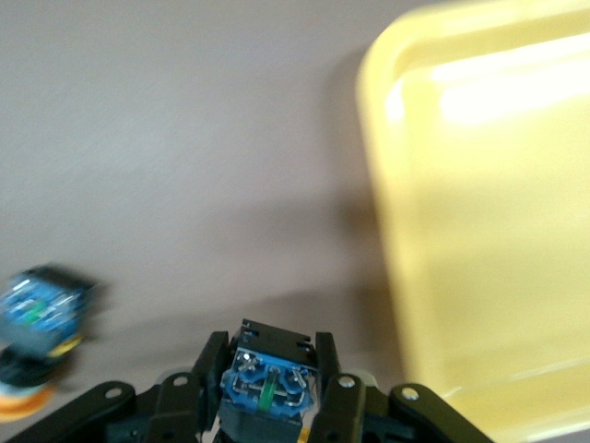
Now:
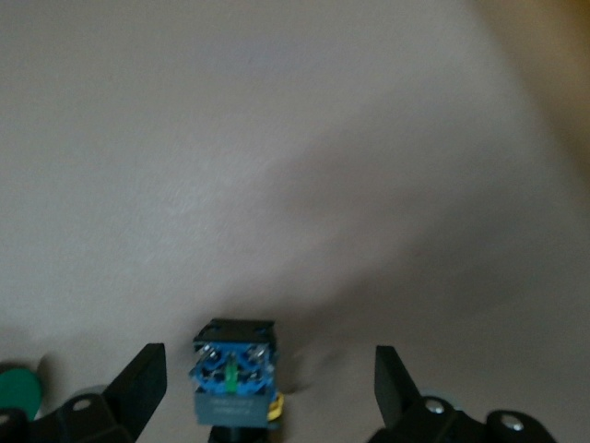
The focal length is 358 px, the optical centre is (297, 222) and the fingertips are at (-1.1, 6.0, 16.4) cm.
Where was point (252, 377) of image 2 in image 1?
[50, 318]
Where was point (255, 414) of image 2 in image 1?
[37, 349]
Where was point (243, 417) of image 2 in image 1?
[27, 348]
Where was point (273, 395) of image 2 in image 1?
[66, 337]
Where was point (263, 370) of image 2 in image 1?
[63, 315]
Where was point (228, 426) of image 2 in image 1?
[13, 352]
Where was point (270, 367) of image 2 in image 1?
[72, 315]
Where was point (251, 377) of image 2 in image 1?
[50, 318]
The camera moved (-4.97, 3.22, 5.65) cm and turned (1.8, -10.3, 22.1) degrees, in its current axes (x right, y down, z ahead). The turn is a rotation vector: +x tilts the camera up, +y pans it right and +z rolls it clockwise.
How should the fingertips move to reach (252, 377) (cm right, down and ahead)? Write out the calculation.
Same point in image 1: (50, 318)
Lens distortion: small
Corrected for the turn = (50, 318) rotated by (-1.8, 10.3, -22.1) degrees = (182, 389)
Parallax in x = 182 - 252 = -70 px
Pixels from centre = 182 - 297 = -115 px
Depth = (focal length · move right - pixels from centre · move ahead) / parallax = (358 · (-4.97) - (-115) · 5.65) / (-70) = (-1779.26 - (-649.75)) / (-70) = -1129.51 / (-70) = 16.1 cm
Right of the camera = (x - centre x) · depth / focal length = (252 - 297) · 16.1 / 358 = -2.0 cm
Down from the camera = (y - centre y) · depth / focal length = (377 - 222) · 16.1 / 358 = 7.0 cm
From the fingertips = (right, down, depth) - fingertips = (-2.0, 7.0, 16.1) - (-1.1, 6.0, 16.4) = (-0.9, 1.0, -0.3) cm
Between the fingers? yes
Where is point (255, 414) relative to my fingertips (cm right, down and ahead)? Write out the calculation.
Same point in image 1: (37, 349)
Lens distortion: small
Corrected for the turn = (37, 349) rotated by (-1.8, 10.3, -22.1) degrees = (181, 420)
Parallax in x = 181 - 255 = -74 px
Pixels from centre = 181 - 297 = -116 px
Depth = (focal length · move right - pixels from centre · move ahead) / parallax = (358 · (-4.97) - (-116) · 5.65) / (-74) = (-1779.26 - (-655.4)) / (-74) = -1123.86 / (-74) = 15.2 cm
Right of the camera = (x - centre x) · depth / focal length = (255 - 297) · 15.2 / 358 = -1.8 cm
Down from the camera = (y - centre y) · depth / focal length = (414 - 222) · 15.2 / 358 = 8.2 cm
From the fingertips = (right, down, depth) - fingertips = (-1.8, 8.2, 15.2) - (-1.1, 6.0, 16.4) = (-0.7, 2.2, -1.2) cm
Between the fingers? no
